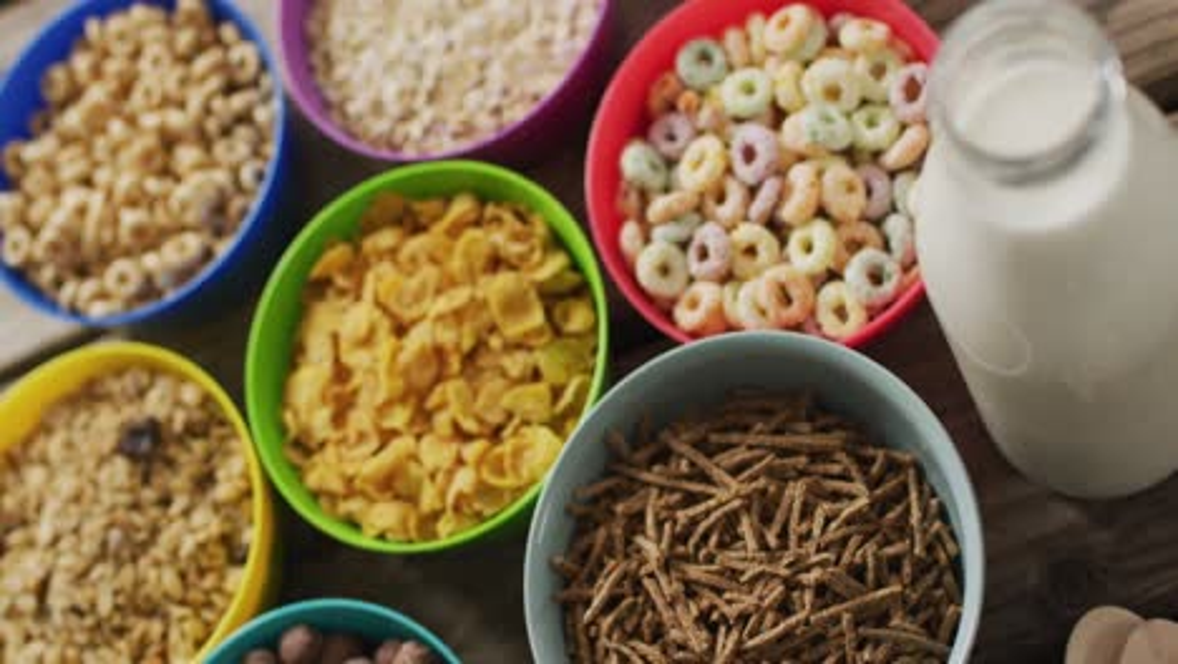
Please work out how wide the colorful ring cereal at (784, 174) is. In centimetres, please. 10.0
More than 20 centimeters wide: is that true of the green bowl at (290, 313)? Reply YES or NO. NO
